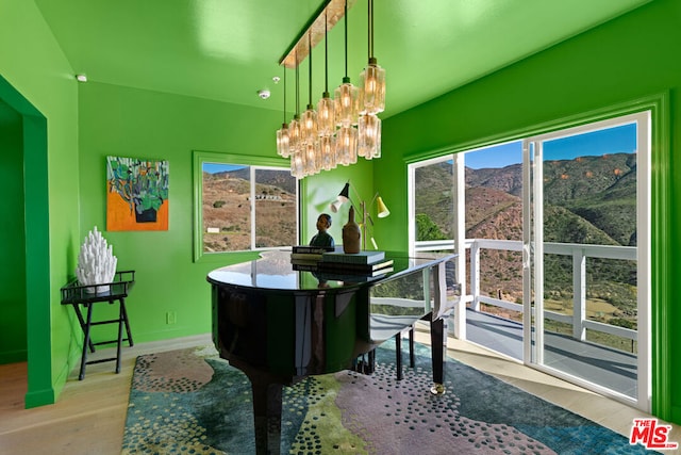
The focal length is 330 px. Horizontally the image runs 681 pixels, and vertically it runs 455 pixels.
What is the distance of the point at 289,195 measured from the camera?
4.44 meters

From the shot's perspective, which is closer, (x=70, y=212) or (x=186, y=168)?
(x=70, y=212)

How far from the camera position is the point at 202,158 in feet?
12.5

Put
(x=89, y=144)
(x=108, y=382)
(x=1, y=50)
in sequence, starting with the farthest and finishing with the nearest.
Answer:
1. (x=89, y=144)
2. (x=108, y=382)
3. (x=1, y=50)

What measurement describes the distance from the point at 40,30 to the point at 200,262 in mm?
2368

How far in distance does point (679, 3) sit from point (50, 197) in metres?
4.34

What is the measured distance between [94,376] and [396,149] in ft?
13.1

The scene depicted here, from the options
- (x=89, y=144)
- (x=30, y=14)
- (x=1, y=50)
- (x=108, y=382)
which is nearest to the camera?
(x=1, y=50)

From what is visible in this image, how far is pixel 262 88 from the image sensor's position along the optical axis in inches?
140

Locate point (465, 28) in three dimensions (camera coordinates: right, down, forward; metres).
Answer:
(0.90, -1.44, 2.42)

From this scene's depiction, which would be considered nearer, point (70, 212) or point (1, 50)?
point (1, 50)

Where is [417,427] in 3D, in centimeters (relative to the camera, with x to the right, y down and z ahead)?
(47, 122, 204)

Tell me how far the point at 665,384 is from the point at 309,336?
7.84 feet

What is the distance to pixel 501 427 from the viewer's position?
2.05 m

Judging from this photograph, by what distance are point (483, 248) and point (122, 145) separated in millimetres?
3973

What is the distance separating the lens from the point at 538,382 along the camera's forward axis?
2.70 meters

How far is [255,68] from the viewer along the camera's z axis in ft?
10.1

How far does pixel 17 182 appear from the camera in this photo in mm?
3113

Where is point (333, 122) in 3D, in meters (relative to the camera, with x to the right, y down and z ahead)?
(-0.05, -0.73, 2.30)

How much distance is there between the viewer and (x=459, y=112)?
352 cm

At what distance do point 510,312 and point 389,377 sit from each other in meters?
1.58

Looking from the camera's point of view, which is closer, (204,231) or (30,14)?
(30,14)

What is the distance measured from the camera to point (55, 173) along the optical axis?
8.41 ft
